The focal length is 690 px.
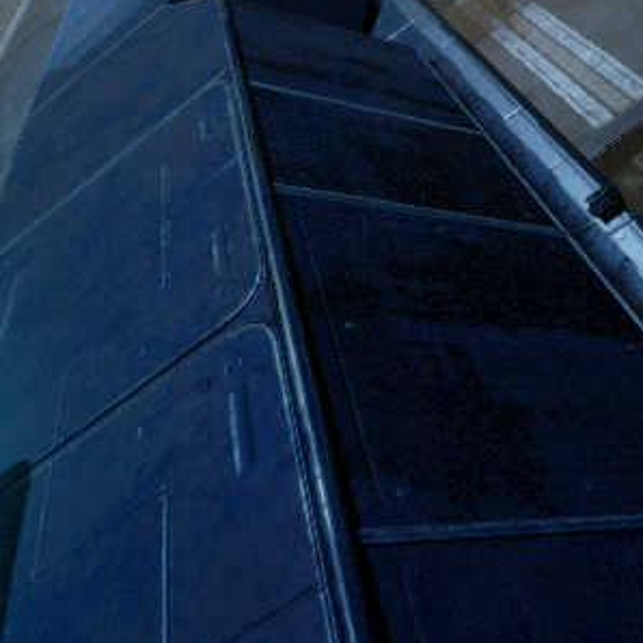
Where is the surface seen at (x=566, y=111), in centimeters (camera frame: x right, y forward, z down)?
(852, 2249, -732)

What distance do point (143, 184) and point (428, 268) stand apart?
98 centimetres

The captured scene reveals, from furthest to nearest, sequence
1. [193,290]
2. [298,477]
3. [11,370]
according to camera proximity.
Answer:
1. [11,370]
2. [193,290]
3. [298,477]

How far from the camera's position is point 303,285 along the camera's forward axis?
1386 mm

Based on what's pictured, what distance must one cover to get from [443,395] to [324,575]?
42 cm

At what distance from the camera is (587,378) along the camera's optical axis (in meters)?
1.39

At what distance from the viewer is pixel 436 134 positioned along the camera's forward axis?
2276mm

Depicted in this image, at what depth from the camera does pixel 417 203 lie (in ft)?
5.96

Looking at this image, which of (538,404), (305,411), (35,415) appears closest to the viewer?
(305,411)

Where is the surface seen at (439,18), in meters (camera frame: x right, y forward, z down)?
(1.13, 6.30, -2.92)

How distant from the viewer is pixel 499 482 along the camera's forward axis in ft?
3.63

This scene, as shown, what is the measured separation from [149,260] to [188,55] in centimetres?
117

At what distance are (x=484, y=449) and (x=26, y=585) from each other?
2.74ft

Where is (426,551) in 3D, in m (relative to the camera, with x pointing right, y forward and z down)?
(0.15, 0.97, 0.31)

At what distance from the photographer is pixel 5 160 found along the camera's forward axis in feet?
40.3

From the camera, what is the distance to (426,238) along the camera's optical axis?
1677mm

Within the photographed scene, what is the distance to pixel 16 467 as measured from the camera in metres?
1.61

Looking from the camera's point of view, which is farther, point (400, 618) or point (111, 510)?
point (111, 510)

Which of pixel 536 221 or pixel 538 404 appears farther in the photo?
pixel 536 221

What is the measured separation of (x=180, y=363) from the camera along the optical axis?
4.70 ft

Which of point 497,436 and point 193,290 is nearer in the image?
point 497,436

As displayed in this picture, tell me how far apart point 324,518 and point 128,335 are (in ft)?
2.67

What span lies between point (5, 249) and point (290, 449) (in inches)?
71.7
